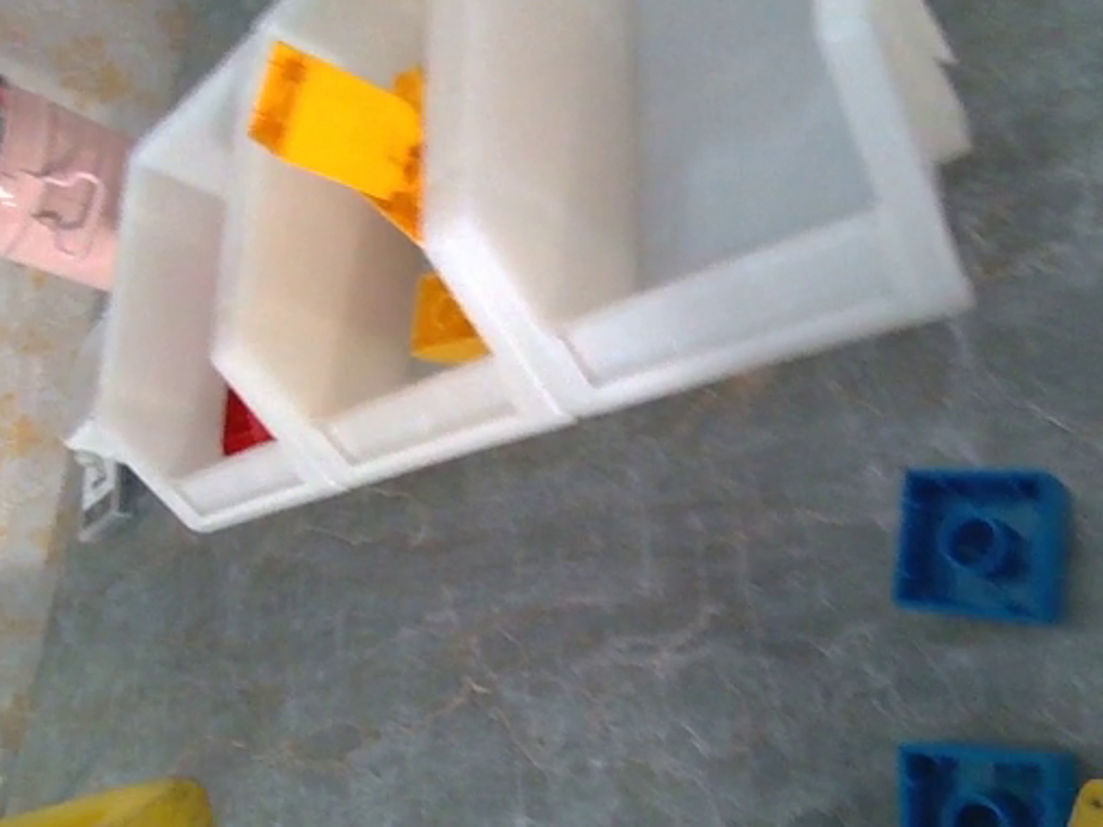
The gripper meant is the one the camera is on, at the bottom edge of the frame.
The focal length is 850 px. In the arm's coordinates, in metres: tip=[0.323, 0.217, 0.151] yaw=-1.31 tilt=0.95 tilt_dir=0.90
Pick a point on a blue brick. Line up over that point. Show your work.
Blue brick: at (984, 812)
Spot straight below the gripper: (984, 775)
Gap right in the picture ≈ -0.001 m
Gap up in the picture ≈ -0.008 m
Picture right, in the arm's axes = (cos(yaw), sin(yaw)) = (cos(-1.31), sin(-1.31)) = (0.258, -0.966)
Picture up, in the arm's axes = (-sin(yaw), cos(yaw)) = (0.966, 0.258)
Move = gap right × picture right + gap up × picture up = -0.001 × (0.258, -0.966) + (-0.008) × (0.966, 0.258) = (-0.008, -0.001) m
Target = tip + move = (0.323, 0.217) + (-0.008, -0.001) = (0.315, 0.216) m
Distance to move = √((-0.008)² + (-0.001)²) = 0.008 m
Lined up to begin with (within 0.02 m)? 0.008 < 0.02, so yes
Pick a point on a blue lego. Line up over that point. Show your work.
Blue lego: at (984, 532)
Spot straight below the gripper: (984, 775)
Gap right in the picture ≈ 0.006 m
Gap up in the picture ≈ 0.052 m
Picture right, in the arm's axes = (cos(yaw), sin(yaw)) = (cos(-1.31), sin(-1.31)) = (0.258, -0.966)
Picture up, in the arm's axes = (-sin(yaw), cos(yaw)) = (0.966, 0.258)
Move = gap right × picture right + gap up × picture up = 0.006 × (0.258, -0.966) + 0.052 × (0.966, 0.258) = (0.052, 0.008) m
Target = tip + move = (0.323, 0.217) + (0.052, 0.008) = (0.375, 0.225) m
Distance to move = √(0.052² + 0.008²) = 0.053 m
Lined up to begin with (within 0.02 m)? 0.053 ≥ 0.02, so no
